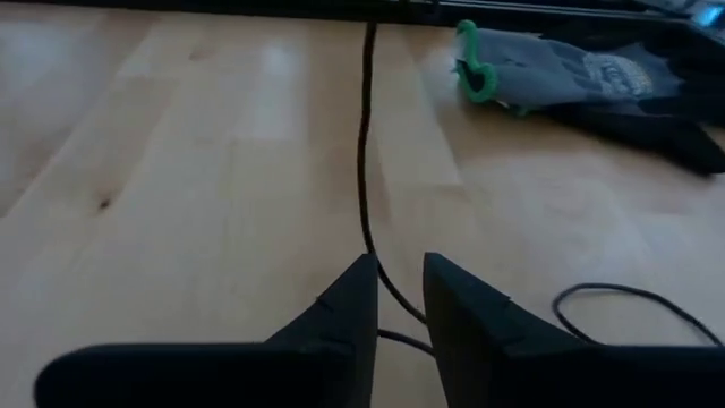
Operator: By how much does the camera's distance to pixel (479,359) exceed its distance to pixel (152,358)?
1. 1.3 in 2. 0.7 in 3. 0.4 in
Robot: 1
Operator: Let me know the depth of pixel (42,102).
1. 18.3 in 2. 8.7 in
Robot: 2
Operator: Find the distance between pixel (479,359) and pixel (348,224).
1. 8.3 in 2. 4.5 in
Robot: 2
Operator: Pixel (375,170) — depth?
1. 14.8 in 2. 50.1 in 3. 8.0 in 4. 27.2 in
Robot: 3
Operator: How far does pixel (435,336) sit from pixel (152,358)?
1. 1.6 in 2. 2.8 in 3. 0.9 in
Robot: 2
